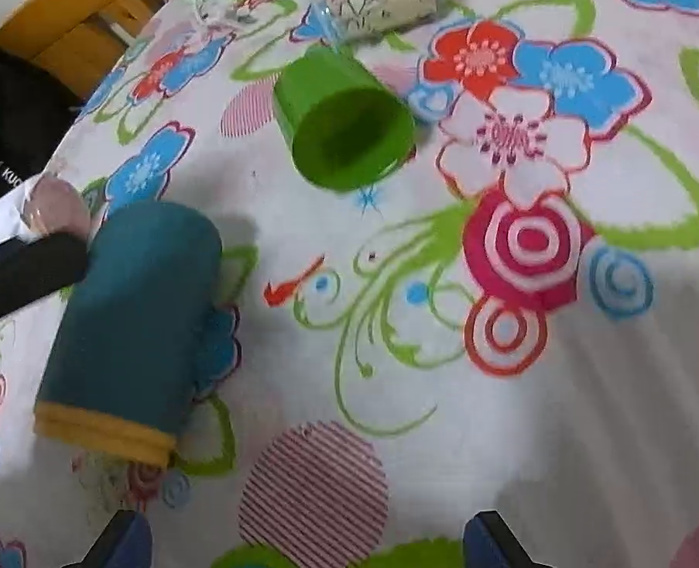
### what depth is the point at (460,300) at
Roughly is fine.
17 cm

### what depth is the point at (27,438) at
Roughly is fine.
24 cm

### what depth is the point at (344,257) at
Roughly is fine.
20 cm

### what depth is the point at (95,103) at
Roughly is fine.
44 cm

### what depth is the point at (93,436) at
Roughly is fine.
15 cm

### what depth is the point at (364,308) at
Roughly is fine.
18 cm

